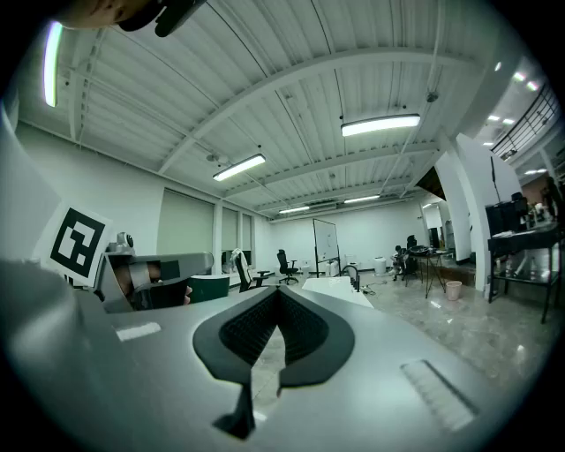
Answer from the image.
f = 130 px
### What's the spatial distance between the whiteboard seen at <326, 241> and the spot at <276, 150> in cm?
210cm.

### what is distance between the spot at <328, 284> and the bathtub seen at <335, 289>
Report lengths in cm.
25cm.

### Judge whether the whiteboard seen at <326, 241> lies more than 150cm away from the camera. Write 1 for yes and 0 for no.
1

### Quick one: the bathtub seen at <335, 289> or the spot at <204, 244>, which is farther out from the camera?
The spot at <204, 244>.

### Which of the spot at <362, 109> and the spot at <368, 265> is at the front, depth-wise?
The spot at <362, 109>.

### Determine the distance from the spot at <176, 183> to the spot at <368, 265>. Report lengths in cm.
662cm.

### Which has the lower depth value, the spot at <328, 284> or the spot at <211, 278>?
The spot at <328, 284>.

